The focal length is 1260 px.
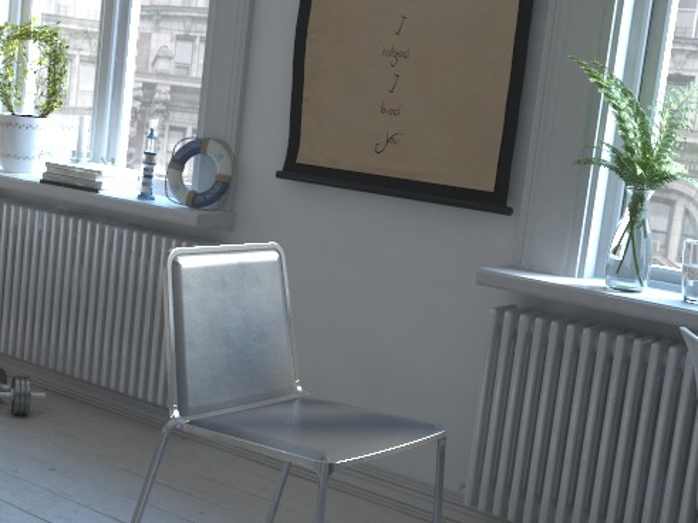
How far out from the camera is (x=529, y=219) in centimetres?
340

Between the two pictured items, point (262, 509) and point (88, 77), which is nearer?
point (262, 509)

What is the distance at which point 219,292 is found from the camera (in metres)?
2.81

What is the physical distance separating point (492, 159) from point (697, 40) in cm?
59

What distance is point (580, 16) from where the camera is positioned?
3303 mm

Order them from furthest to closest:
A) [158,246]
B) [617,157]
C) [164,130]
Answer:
[164,130] → [158,246] → [617,157]

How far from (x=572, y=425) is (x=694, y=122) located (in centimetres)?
81

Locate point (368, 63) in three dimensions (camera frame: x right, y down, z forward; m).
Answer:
(0.05, -0.57, 3.64)

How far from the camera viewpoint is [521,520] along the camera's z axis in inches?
137

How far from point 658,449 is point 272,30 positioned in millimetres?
1703

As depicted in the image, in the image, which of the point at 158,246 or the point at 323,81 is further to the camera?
the point at 158,246

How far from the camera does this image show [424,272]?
362cm

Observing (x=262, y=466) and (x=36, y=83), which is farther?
(x=36, y=83)

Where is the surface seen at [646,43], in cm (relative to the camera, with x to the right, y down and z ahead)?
(75, -56, 333)

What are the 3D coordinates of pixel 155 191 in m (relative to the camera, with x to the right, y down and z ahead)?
(-0.66, -0.24, 4.29)

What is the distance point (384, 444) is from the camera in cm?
264

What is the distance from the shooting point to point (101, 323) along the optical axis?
4.17 meters

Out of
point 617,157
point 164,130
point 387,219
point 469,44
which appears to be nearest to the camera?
point 617,157

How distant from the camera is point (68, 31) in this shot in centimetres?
456

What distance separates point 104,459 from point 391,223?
111cm

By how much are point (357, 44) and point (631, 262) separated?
1.04m

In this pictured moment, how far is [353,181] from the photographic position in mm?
3700

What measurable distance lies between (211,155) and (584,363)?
55.4 inches
